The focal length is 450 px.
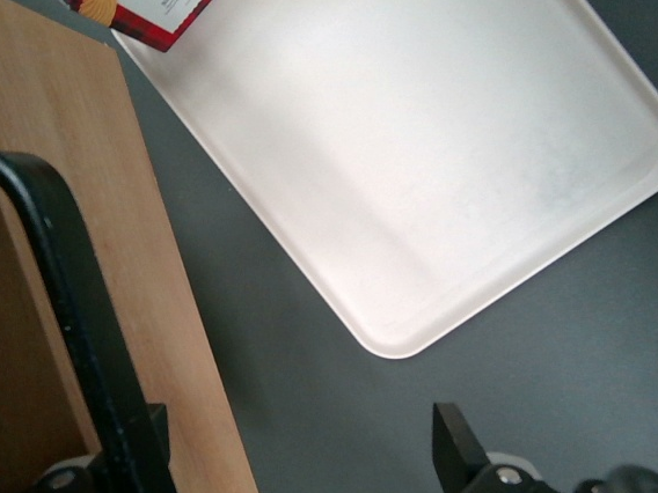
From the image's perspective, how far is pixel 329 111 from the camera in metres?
0.345

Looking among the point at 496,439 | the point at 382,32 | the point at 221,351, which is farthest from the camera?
the point at 221,351

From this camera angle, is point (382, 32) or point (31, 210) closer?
point (31, 210)

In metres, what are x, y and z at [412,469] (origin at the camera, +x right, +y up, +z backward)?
(0.073, -0.194, -0.381)

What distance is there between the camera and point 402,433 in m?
0.378

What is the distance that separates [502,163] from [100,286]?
0.961ft

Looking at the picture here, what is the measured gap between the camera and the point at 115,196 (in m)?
0.176

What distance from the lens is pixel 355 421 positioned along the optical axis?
386 mm

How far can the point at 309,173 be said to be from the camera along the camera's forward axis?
356mm

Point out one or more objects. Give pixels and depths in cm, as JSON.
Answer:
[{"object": "handle", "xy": [78, 328], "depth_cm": 9.6}]

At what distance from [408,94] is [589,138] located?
0.129m

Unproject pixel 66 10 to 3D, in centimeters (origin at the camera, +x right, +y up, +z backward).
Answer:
(-22.4, 20.1, -38.0)

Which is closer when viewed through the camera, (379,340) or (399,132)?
(399,132)

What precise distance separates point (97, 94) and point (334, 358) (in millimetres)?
271

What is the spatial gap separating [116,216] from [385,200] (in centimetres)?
21.6

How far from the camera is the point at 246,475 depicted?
7.79 inches

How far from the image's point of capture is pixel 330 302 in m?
0.366

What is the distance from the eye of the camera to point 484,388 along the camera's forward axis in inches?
14.03
